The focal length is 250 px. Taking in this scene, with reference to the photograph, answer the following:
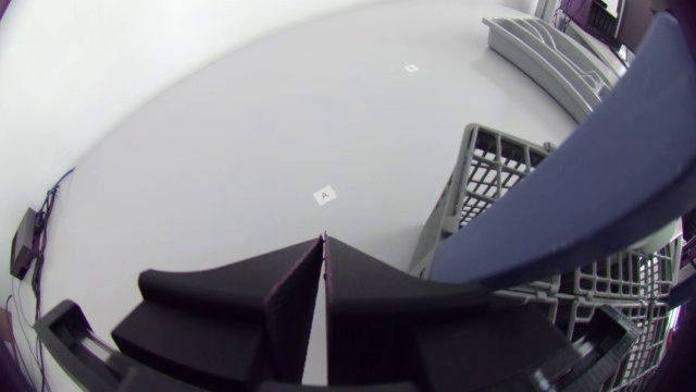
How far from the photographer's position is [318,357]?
0.15 metres

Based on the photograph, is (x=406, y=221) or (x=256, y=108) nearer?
(x=406, y=221)

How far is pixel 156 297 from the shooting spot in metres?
0.04

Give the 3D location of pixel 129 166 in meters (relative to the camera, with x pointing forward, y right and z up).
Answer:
(0.282, -0.322, 0.018)

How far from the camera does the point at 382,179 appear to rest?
0.23m

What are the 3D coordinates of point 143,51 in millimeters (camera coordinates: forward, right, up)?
(303, -359, 232)

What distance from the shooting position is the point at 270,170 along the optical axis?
25.0 centimetres

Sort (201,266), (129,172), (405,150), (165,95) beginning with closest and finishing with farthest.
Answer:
(201,266)
(405,150)
(129,172)
(165,95)

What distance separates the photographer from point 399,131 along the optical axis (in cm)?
26.1

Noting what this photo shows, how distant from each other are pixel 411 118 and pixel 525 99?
20.5 centimetres

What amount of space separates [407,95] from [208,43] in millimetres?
382

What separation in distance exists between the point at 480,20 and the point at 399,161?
20.11 inches

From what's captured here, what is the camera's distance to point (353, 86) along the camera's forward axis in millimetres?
309

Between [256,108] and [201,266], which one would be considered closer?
[201,266]

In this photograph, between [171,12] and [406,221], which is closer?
[406,221]

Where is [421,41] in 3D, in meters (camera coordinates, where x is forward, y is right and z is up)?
(0.369, 0.147, 0.238)

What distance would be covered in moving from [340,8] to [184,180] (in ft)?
1.59

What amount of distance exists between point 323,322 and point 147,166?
0.31m

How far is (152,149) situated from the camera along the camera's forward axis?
29.2 cm

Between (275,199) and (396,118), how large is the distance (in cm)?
16.0

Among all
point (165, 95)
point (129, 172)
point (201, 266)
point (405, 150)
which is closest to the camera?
point (201, 266)

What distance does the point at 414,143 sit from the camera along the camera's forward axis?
251 mm

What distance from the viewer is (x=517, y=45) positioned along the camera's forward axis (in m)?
0.29
